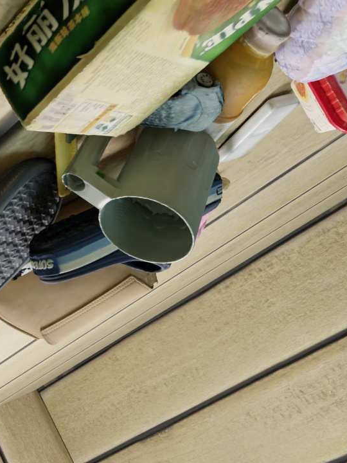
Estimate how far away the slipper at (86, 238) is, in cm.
61.0
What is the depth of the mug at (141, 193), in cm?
51.0
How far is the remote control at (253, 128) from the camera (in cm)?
79.7
